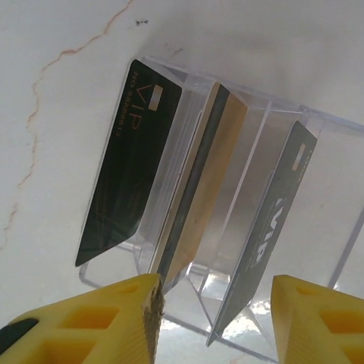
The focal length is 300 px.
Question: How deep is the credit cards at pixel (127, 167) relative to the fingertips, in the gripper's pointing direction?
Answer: Approximately 0.051 m.

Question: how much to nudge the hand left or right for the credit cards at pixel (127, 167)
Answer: 0.039 m left.

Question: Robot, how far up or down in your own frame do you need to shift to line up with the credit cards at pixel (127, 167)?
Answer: 0.019 m up.

